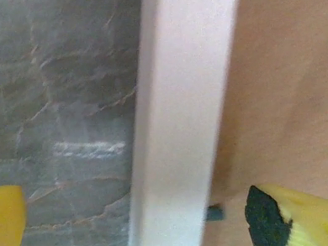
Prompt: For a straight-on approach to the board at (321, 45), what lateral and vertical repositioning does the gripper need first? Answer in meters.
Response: In the wrist camera view, aligning the jaws with the board at (321, 45) takes a move of 0.061 meters to the right and 0.035 meters up.

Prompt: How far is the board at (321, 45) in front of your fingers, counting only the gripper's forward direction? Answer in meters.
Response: The fingertips would come level with the board at (321, 45) after a forward move of 0.034 meters.

